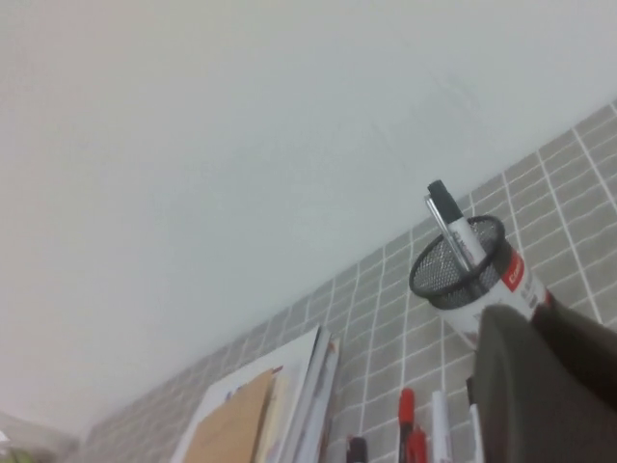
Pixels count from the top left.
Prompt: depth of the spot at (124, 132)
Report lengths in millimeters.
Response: About 839 millimeters

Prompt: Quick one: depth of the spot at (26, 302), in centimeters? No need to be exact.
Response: About 104 centimeters

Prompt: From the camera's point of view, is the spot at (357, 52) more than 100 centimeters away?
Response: No

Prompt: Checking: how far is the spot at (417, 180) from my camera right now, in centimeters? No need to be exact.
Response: About 80 centimeters

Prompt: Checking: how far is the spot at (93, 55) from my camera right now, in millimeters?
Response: About 783 millimeters

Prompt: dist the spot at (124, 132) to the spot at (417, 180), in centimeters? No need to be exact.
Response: About 42 centimeters

